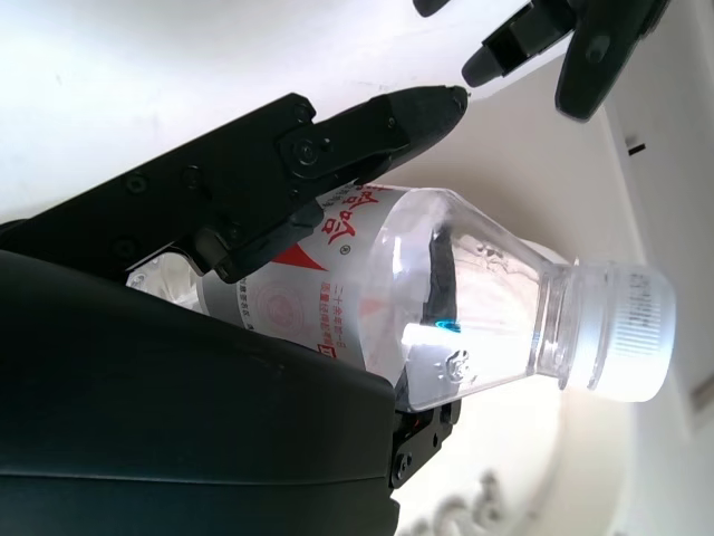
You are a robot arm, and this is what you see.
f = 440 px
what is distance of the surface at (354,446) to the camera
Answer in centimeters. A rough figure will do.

around 8 cm

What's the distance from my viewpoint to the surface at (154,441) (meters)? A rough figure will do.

around 0.05 m

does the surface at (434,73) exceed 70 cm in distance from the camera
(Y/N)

N

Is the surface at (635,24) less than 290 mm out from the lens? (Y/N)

Y

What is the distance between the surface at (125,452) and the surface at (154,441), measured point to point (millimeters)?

around 3 mm

